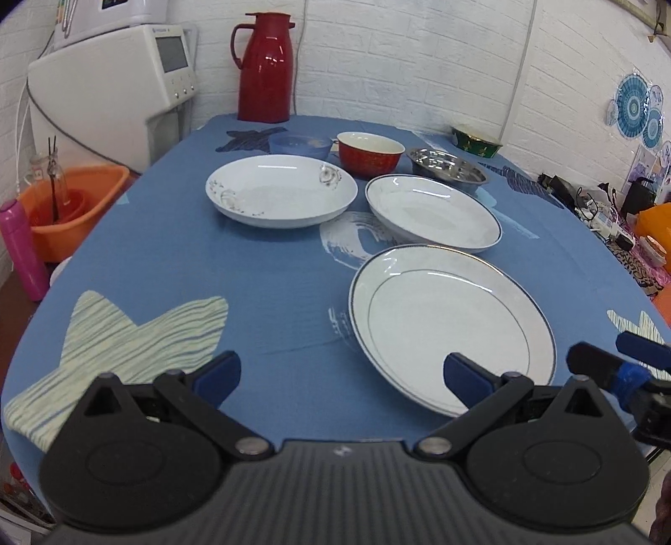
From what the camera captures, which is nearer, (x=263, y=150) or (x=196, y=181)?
(x=196, y=181)

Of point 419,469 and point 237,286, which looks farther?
point 237,286

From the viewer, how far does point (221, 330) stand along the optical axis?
0.219 meters

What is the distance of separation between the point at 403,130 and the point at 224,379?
87.9cm

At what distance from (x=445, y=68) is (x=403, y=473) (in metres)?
0.982

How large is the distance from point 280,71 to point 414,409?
0.758 meters

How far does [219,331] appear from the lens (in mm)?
218

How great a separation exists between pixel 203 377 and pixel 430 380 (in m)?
0.158

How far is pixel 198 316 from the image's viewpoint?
22.5cm

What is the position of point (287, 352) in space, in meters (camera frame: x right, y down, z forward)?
(-0.042, 0.052, 0.216)

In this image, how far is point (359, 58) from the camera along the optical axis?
702 millimetres

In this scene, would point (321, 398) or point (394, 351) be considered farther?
point (394, 351)

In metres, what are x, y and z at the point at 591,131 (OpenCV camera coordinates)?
(0.975, -0.589, 0.857)

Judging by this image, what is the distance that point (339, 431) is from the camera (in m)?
0.177

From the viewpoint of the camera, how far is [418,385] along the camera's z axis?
0.662ft

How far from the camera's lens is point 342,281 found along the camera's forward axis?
283 millimetres

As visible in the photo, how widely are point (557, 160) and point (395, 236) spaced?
1047 mm

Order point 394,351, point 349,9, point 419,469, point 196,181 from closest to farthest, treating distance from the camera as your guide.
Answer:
point 419,469 → point 394,351 → point 196,181 → point 349,9

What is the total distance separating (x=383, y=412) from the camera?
0.191 meters

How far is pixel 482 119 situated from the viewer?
845 millimetres

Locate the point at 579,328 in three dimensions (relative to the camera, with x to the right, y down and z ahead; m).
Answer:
(0.265, 0.057, 0.282)

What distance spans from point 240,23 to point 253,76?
202 millimetres

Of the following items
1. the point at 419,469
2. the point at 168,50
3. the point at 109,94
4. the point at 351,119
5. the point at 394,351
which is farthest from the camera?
the point at 351,119
